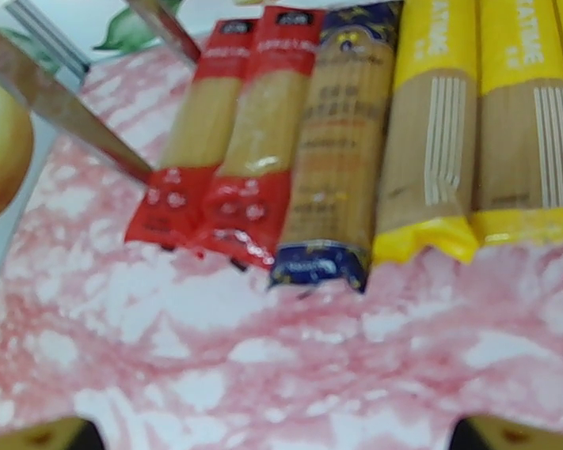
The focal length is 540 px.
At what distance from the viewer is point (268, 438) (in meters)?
0.425

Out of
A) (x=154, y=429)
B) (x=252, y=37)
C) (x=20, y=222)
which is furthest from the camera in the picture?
(x=20, y=222)

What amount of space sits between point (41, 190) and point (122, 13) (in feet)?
1.041

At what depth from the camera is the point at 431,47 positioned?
392 mm

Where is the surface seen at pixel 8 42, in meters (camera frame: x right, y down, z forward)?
(-0.212, -0.139, 0.351)

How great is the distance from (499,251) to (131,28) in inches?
27.35

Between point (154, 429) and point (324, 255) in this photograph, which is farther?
point (154, 429)

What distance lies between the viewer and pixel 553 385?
0.336 metres

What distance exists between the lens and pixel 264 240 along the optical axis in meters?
0.407

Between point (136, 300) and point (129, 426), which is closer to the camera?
point (129, 426)

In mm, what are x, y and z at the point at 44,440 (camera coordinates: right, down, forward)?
(-40, 38, 78)

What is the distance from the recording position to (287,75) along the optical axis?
46.6 centimetres

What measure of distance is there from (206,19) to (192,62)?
0.241 metres

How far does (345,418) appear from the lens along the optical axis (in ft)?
1.321

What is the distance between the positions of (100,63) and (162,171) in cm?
51.8

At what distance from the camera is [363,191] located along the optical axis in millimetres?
381

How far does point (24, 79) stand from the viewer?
0.374m

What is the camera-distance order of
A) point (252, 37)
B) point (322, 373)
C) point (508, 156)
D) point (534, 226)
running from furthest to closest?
point (252, 37) → point (322, 373) → point (508, 156) → point (534, 226)

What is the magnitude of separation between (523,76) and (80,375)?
540mm

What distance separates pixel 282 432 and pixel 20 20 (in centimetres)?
81.9

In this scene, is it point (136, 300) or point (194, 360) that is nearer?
point (194, 360)

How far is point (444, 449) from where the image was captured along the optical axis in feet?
1.163

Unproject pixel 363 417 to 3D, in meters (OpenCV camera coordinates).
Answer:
(0.065, 0.153, 0.397)
